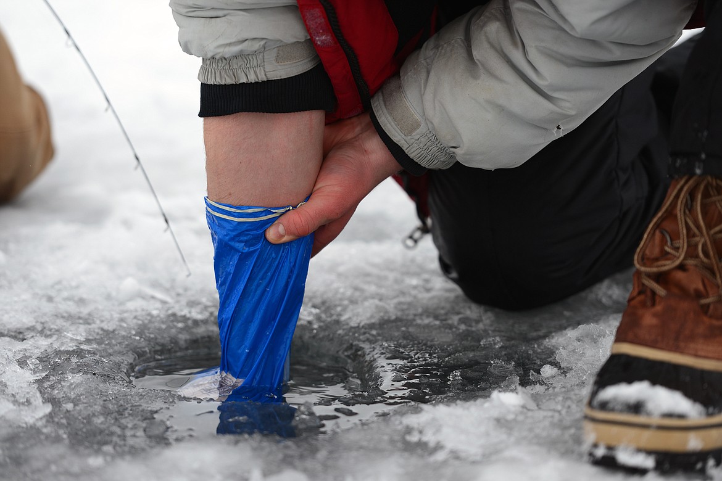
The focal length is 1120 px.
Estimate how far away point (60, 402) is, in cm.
97.4
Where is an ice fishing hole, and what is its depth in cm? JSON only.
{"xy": [310, 386], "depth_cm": 107.2}
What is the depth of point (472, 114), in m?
1.00
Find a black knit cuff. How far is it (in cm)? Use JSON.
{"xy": [270, 95], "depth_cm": 96.1}
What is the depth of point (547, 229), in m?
1.20
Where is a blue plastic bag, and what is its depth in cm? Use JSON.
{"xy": [255, 298], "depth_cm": 102.9}
